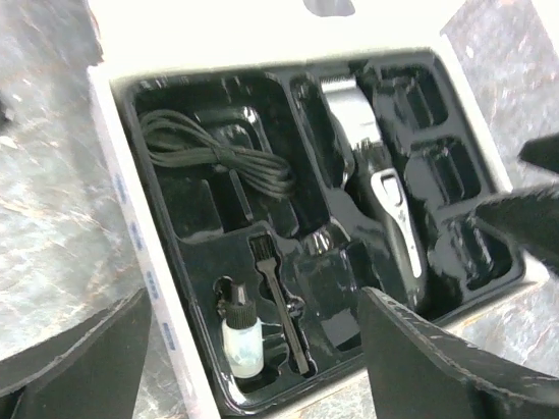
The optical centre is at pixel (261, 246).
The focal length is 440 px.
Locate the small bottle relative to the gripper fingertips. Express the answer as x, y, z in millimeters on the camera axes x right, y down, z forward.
(-8, 24, 88)
